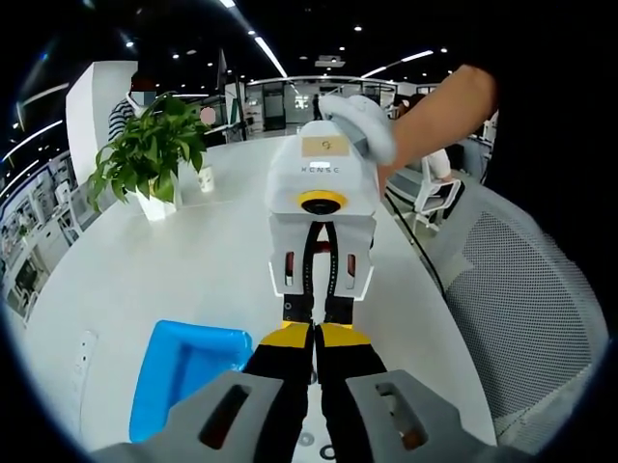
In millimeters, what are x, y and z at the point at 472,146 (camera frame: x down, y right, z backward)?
(-1521, 2842, -2541)

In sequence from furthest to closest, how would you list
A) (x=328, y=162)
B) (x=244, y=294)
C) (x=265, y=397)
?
(x=244, y=294) > (x=328, y=162) > (x=265, y=397)

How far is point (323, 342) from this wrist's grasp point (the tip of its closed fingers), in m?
0.028

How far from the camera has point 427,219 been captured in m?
1.474

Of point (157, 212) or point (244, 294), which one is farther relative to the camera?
point (157, 212)

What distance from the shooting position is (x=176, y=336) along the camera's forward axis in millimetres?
178

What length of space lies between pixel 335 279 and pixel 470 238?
0.786ft

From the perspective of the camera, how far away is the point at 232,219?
0.451 m

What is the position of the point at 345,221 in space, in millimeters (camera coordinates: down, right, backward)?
(-8, 25, -155)

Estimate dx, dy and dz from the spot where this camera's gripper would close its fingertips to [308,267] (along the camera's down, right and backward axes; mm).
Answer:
(-30, -7, -42)

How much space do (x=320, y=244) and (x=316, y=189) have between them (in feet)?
0.265

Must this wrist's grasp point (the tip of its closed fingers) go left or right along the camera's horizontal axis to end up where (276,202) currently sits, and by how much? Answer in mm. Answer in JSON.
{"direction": "left", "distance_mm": 25}

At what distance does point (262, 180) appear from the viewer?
25.57 inches

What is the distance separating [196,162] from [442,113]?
562 mm

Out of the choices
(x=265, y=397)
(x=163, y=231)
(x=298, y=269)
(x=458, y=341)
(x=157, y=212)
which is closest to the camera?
(x=265, y=397)

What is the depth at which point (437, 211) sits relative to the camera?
4.578 feet

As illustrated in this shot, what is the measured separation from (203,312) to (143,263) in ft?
0.740

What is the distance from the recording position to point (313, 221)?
0.163 metres

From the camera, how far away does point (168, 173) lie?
0.387 meters

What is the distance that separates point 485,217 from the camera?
218 mm

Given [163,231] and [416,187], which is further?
[416,187]

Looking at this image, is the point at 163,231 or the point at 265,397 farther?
the point at 163,231

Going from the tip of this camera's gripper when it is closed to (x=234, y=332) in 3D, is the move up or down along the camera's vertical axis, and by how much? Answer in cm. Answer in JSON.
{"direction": "down", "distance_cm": 3.9}

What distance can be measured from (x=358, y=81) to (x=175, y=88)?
513.6 cm

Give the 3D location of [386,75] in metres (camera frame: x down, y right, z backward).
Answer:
(-4.681, 2.223, -4.474)

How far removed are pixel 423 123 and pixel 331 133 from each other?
174mm

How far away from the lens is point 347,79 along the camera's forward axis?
15.152ft
